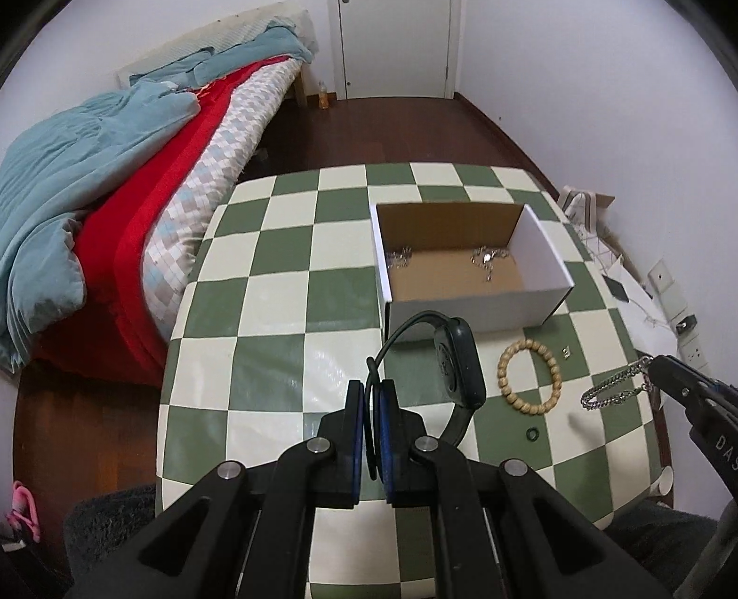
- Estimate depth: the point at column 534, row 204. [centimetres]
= 39.4
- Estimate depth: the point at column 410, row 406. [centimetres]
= 23.8
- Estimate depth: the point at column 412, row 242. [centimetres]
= 32.4
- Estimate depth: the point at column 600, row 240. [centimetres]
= 70.4
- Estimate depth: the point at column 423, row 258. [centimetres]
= 32.8
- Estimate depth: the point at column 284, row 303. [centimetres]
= 30.1
